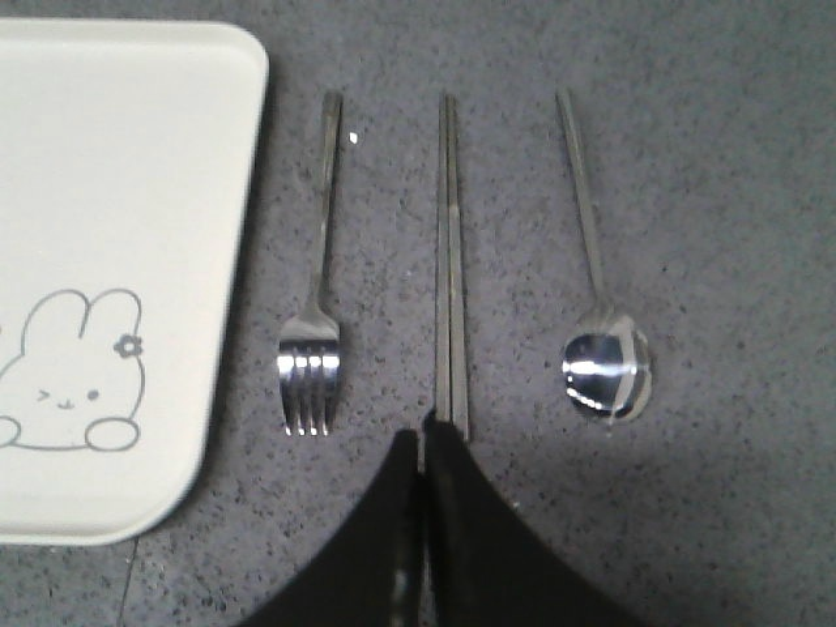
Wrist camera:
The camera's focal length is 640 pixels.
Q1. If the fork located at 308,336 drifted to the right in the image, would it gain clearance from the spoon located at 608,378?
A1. No

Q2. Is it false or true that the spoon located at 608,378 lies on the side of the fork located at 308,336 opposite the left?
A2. True

